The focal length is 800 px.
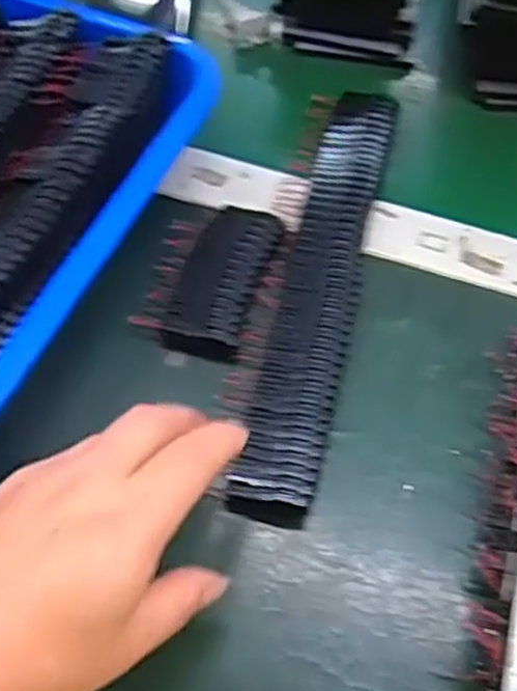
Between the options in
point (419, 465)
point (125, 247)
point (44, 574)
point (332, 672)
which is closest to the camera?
point (44, 574)

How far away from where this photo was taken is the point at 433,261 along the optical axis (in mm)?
439

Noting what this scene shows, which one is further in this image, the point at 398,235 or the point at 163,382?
the point at 398,235

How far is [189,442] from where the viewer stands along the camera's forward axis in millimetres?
293

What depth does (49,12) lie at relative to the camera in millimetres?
478

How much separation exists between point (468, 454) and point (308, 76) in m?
0.30

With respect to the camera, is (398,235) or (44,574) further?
(398,235)

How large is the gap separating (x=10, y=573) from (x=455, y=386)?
236mm

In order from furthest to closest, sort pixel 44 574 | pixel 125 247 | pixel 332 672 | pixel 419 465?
pixel 125 247
pixel 419 465
pixel 332 672
pixel 44 574

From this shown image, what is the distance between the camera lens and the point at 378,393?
1.307 feet

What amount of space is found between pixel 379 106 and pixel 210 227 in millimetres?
145

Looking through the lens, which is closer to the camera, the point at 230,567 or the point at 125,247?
the point at 230,567

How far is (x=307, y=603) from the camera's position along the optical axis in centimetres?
33.7

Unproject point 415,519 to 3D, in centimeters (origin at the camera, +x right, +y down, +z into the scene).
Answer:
(7.2, 7.9, 35.8)

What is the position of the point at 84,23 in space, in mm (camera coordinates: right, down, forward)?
(-98, -182, 469)

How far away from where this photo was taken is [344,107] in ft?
1.65

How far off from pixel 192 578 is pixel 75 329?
5.83 inches

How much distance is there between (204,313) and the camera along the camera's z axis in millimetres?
408

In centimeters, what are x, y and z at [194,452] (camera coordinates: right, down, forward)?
(-2.3, 3.9, 29.0)

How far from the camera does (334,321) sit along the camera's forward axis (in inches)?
15.84

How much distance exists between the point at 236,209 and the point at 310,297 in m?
0.07

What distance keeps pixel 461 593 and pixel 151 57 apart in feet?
1.06

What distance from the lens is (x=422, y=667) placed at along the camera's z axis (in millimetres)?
322
